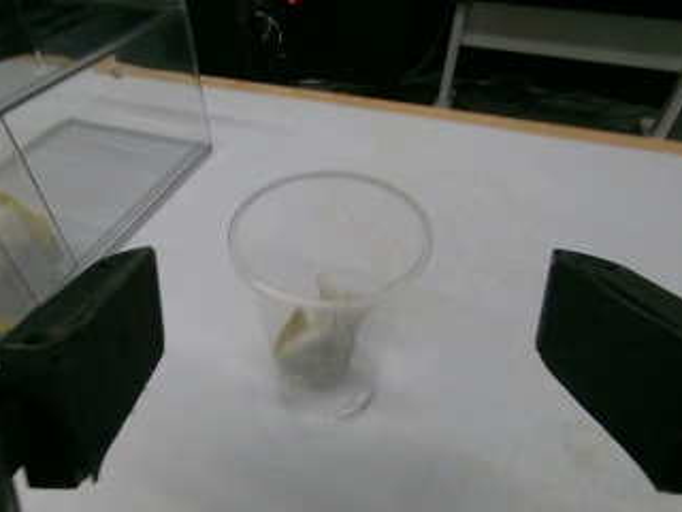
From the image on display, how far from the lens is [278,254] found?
0.18 m

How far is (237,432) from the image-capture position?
0.670ft

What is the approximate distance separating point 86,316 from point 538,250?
280 mm

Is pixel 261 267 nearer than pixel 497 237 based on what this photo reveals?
Yes

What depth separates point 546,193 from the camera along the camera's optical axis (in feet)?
1.11

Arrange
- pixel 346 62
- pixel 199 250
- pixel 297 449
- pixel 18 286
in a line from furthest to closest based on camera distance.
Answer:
1. pixel 346 62
2. pixel 199 250
3. pixel 18 286
4. pixel 297 449

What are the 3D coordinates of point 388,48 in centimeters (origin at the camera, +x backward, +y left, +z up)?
(-161.6, -16.3, 72.1)

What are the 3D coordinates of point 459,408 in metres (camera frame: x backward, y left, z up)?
(-0.216, -0.054, -0.070)

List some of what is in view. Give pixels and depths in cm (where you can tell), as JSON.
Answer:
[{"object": "box", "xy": [75, 161], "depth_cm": 23.7}, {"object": "clear cup", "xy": [329, 240]}]

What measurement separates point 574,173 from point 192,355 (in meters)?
0.30

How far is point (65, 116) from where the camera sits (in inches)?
8.75

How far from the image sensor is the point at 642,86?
188.9 cm

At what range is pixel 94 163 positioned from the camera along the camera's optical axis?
0.25 metres

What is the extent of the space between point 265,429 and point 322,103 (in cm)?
31.5

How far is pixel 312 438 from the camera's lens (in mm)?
204

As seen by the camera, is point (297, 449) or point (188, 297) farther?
point (188, 297)

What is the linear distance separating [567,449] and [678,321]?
0.16 meters

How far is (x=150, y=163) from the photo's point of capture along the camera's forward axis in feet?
0.98
